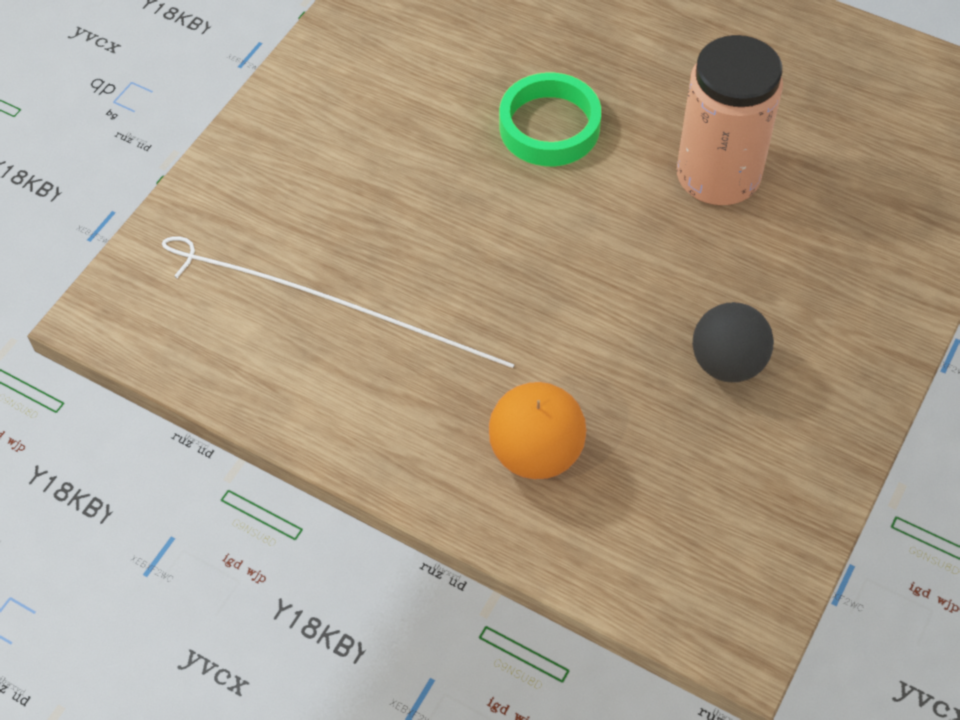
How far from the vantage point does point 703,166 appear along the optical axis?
1.292 meters

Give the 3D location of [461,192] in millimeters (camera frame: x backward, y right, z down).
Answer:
(-1347, -17, -154)

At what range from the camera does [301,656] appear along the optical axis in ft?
6.025

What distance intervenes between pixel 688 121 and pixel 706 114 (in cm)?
3.6

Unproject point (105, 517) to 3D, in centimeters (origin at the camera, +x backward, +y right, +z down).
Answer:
(-194.2, -49.6, 20.9)

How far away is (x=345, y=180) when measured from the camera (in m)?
1.356

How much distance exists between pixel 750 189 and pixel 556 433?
33.5 centimetres

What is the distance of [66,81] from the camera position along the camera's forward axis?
2.353 m

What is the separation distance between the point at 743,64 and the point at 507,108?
0.789ft

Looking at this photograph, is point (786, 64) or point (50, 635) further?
point (50, 635)

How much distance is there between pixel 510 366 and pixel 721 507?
0.214 meters

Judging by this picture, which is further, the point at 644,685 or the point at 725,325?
the point at 644,685

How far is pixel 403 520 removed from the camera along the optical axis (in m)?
1.172

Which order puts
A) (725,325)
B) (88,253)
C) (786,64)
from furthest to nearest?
(88,253) → (786,64) → (725,325)

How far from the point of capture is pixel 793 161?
4.464 feet

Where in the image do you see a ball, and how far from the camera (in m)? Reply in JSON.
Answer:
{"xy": [733, 342], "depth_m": 1.184}

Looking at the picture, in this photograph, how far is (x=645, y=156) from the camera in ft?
4.482

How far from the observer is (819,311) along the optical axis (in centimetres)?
127.2
